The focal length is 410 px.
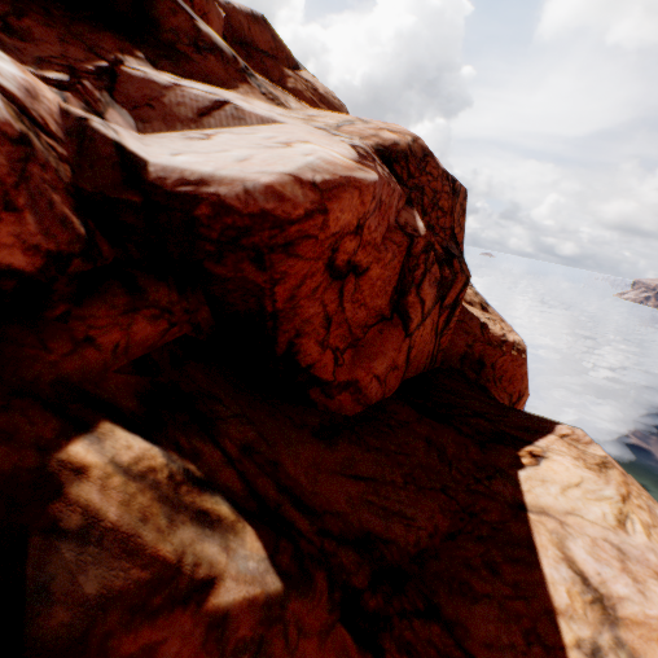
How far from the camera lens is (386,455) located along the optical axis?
904cm

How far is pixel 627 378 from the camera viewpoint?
239ft

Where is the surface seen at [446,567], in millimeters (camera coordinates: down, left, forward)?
(4171, -2072, 7196)

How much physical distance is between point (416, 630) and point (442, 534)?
1.81 metres

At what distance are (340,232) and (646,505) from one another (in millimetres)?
9247

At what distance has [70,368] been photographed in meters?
6.14

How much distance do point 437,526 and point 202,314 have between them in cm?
613

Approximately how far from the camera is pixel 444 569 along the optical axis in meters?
7.16

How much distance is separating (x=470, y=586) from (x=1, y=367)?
25.6ft

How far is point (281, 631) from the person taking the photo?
5324 mm

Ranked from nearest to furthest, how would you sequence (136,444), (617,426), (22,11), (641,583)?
(136,444) → (641,583) → (22,11) → (617,426)

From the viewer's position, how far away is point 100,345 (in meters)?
6.50

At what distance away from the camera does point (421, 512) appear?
7.85m

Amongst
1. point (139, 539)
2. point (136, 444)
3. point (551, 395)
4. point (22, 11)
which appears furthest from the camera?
point (551, 395)

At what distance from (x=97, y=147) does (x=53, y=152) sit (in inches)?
42.4

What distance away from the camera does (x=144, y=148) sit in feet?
28.2

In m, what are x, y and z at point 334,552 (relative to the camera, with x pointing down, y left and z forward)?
(3.39, -0.11, 6.38)

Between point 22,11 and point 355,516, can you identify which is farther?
point 22,11

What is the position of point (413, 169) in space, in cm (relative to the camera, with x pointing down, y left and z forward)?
(-536, -287, 1361)

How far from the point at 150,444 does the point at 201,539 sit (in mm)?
1527

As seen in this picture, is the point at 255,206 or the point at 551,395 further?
the point at 551,395

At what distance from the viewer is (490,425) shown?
36.7ft
